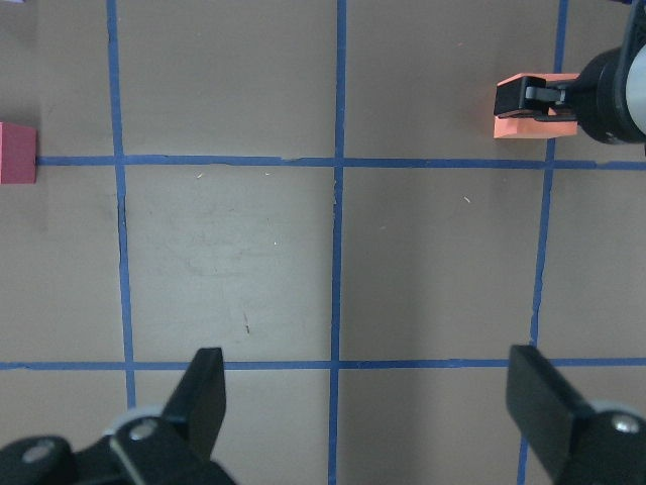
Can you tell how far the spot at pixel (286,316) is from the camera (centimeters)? 55.4 centimeters
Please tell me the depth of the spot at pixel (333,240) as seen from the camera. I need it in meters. 0.541 meters
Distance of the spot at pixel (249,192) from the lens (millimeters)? 528 millimeters
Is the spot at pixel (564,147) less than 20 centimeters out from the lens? No
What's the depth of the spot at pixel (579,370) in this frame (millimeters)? 585 millimeters
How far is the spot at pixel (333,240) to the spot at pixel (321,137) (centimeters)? 11.6 centimeters
